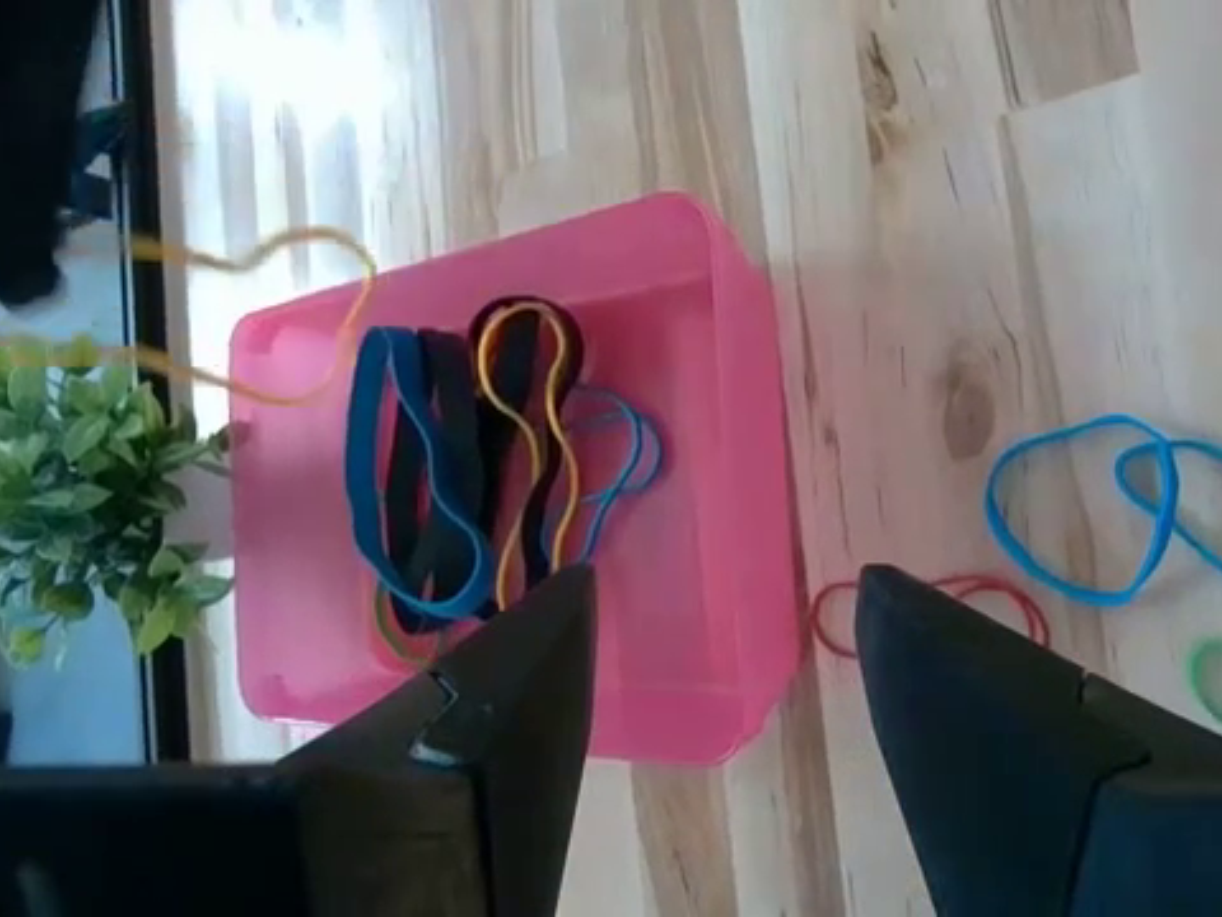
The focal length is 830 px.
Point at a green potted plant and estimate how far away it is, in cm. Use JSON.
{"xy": [31, 505], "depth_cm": 34.3}
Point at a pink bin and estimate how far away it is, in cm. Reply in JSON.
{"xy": [642, 266], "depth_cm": 32.7}
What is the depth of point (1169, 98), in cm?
25.6
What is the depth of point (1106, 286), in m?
0.263
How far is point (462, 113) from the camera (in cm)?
40.3
